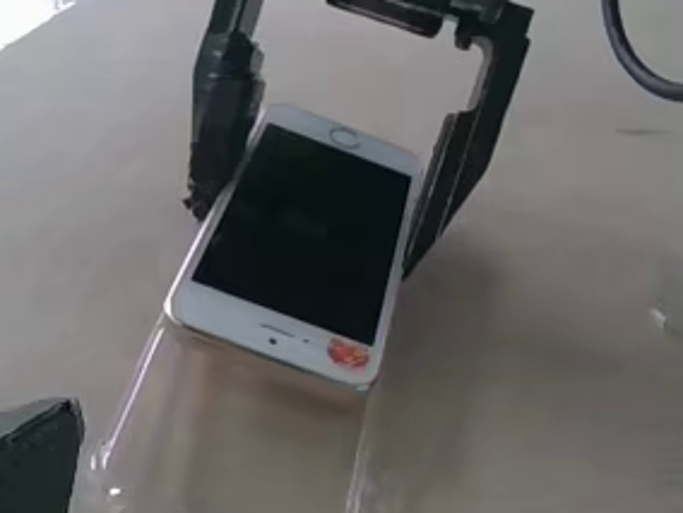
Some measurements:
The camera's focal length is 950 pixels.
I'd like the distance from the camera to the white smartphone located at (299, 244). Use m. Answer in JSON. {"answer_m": 0.266}
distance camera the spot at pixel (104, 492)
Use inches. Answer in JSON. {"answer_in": 8.1}
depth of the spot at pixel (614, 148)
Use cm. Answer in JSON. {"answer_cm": 40.2}
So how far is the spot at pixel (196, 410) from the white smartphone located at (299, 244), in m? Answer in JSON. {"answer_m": 0.059}
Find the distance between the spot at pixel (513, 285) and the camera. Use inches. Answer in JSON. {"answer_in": 12.1}
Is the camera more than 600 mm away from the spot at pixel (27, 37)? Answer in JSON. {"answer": false}
